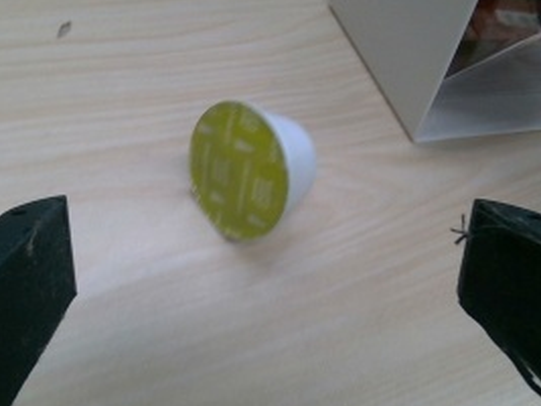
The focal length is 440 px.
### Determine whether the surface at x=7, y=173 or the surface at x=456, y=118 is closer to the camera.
surface at x=7, y=173

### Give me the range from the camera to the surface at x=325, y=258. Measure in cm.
18.6

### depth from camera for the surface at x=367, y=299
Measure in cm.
18.0

